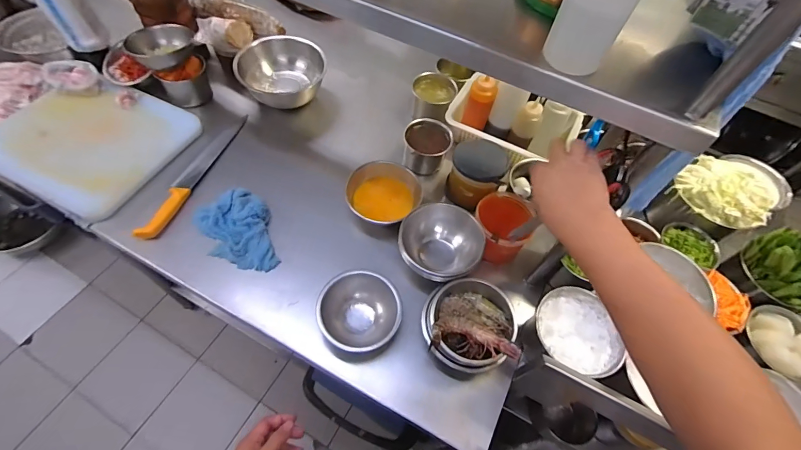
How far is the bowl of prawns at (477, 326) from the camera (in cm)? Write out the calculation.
Opposite edges: (422, 327), (517, 327)
Actual span ~ 18.3 cm
Span in pixels = 517 - 422 = 95 px
Focal length ~ 380 px
Distance = focal length * actual span / span in pixels = 380 * 18.3 / 95 = 73.2 cm
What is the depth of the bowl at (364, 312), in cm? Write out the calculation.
Opposite edges: (316, 312), (402, 312)
Actual span ~ 16.6 cm
Span in pixels = 402 - 316 = 86 px
Distance = focal length * actual span / span in pixels = 380 * 16.6 / 86 = 73.3 cm
